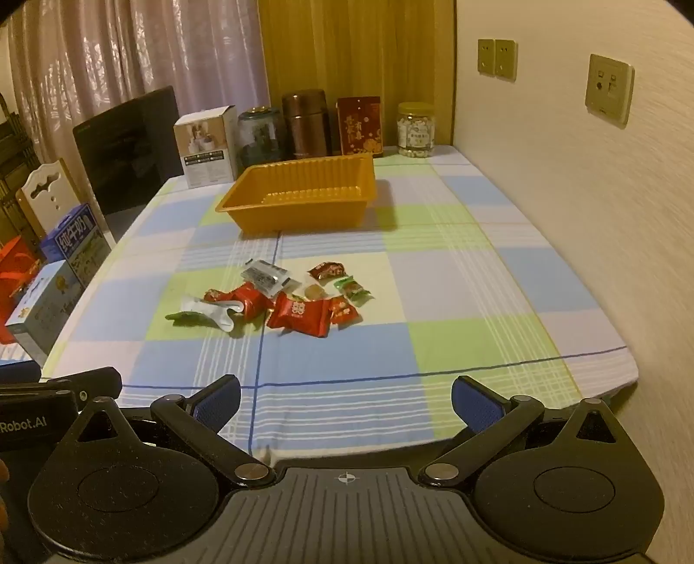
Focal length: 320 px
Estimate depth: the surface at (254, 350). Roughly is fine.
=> ~365 mm
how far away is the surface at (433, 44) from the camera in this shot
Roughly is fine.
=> ~639 mm
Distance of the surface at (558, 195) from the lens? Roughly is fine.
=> ~439 mm
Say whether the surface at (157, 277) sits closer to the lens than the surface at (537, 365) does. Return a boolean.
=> False
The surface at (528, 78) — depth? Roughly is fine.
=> ~419 mm
